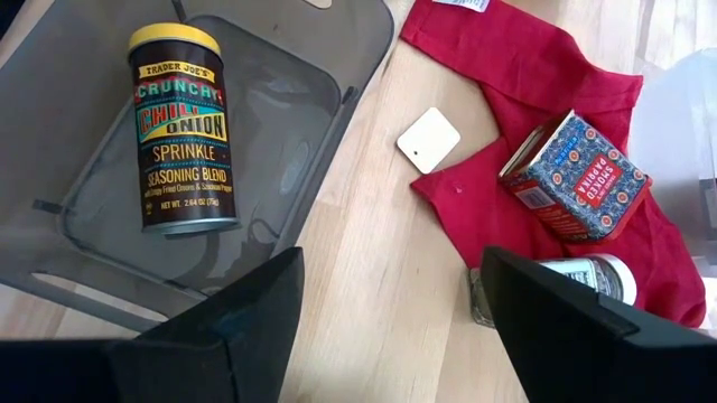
Question: If the left and right halves of the photo were swapped, would the yellow-labelled jar end up in the right half?
Answer: Yes

Question: Suppose a depth sensor's output is colored so far things are bright and near things are dark. Which of the yellow-labelled jar or the small white tag near (427,139) shows up darker?
Answer: The yellow-labelled jar

Question: If you cut out the yellow-labelled jar and the small white tag near (427,139) and pasted them in a row keeping their left-to-right order, which would be leftmost, the yellow-labelled jar or the small white tag near (427,139)?
Answer: The yellow-labelled jar

Question: Stretching a string straight from the camera to each, which of the small white tag near (427,139) or the yellow-labelled jar needs less string?
Answer: The yellow-labelled jar

